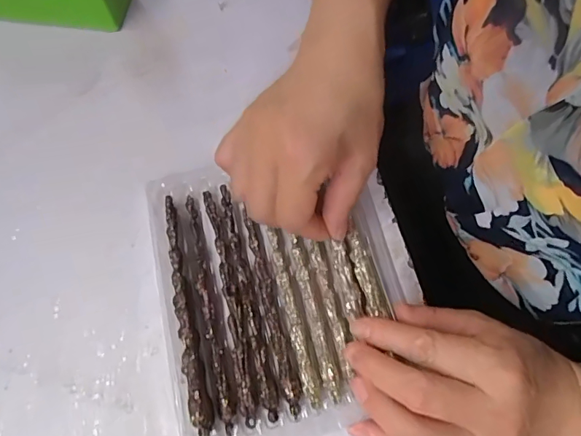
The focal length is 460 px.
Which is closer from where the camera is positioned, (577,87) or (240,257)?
(577,87)

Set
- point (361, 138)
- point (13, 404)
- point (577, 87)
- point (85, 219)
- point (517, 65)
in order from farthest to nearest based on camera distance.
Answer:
1. point (85, 219)
2. point (13, 404)
3. point (361, 138)
4. point (517, 65)
5. point (577, 87)

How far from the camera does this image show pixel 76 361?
303 mm

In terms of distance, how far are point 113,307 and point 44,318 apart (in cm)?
4.2

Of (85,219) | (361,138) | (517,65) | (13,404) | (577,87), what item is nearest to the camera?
(577,87)

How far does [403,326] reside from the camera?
0.267 meters

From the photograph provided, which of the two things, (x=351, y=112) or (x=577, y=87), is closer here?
(x=577, y=87)

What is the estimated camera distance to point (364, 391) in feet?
0.857

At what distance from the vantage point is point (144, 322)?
311 millimetres

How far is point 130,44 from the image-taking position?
0.382 m

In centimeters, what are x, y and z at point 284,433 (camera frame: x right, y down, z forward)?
(-0.3, 11.9, 26.4)

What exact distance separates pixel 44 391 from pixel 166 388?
0.074 metres

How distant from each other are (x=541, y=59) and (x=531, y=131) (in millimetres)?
36

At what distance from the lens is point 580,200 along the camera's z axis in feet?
0.696

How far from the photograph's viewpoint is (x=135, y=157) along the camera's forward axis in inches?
13.76

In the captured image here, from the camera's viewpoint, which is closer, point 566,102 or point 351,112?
point 566,102

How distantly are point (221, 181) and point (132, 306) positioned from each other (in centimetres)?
10.2

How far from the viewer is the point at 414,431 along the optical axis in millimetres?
240

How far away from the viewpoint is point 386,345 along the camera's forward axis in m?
0.266

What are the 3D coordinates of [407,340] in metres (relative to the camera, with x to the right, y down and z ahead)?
(0.066, 0.069, 0.260)

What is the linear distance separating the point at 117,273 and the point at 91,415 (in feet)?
0.284

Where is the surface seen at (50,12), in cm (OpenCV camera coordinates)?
(-19.6, -16.9, 38.3)

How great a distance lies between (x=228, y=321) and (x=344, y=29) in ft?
0.630
